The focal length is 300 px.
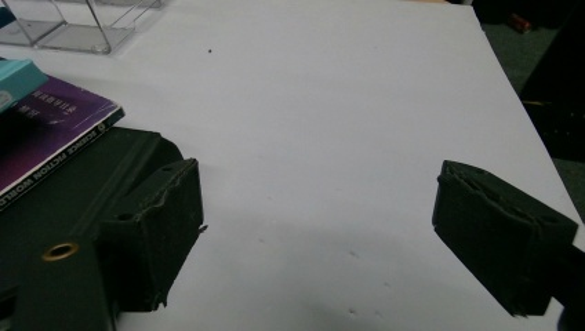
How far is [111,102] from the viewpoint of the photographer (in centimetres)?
15.3

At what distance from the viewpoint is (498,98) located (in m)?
0.234

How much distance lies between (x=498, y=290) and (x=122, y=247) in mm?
86

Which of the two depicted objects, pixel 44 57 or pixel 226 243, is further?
pixel 44 57

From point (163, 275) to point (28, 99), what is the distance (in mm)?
150

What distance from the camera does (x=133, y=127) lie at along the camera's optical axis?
8.30 inches

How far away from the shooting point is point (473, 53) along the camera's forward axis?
0.278 m

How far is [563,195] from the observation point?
0.574 ft

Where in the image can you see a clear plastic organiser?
(84, 21)

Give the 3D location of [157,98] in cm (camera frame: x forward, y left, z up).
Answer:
(23.1, 10.4, 5.2)

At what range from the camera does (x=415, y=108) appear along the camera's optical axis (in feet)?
0.740

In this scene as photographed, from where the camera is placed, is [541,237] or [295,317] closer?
[541,237]

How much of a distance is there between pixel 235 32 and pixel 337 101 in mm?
144

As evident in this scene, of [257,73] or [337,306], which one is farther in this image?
[257,73]

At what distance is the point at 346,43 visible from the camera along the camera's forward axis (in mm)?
288

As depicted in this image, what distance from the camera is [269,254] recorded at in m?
0.151

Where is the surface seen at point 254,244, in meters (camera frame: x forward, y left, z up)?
(0.155, 0.019, -0.041)

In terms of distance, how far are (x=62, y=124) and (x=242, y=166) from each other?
0.093 metres
